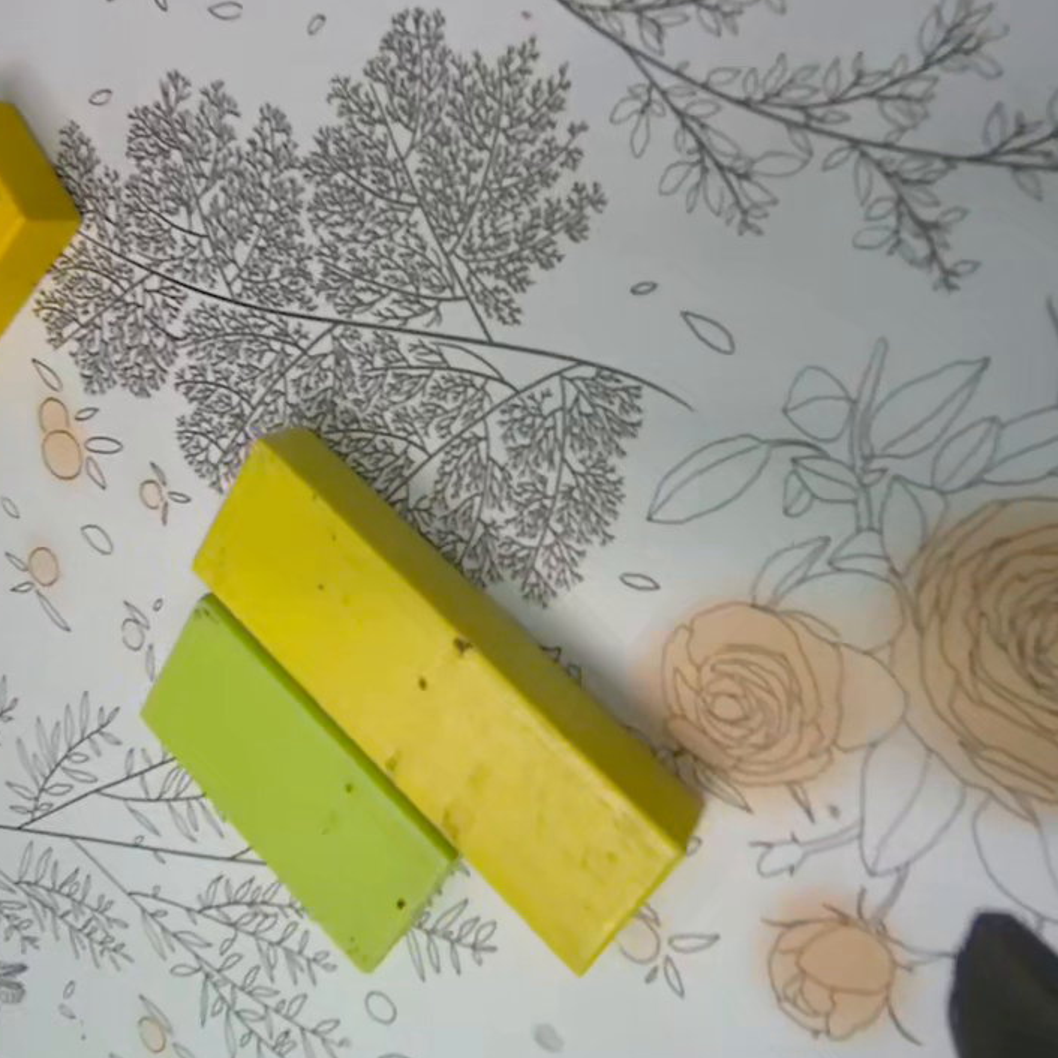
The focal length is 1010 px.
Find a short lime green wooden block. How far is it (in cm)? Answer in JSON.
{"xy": [330, 824], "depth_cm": 16.6}
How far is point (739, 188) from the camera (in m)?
0.140
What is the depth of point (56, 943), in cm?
22.2
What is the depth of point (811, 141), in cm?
13.5
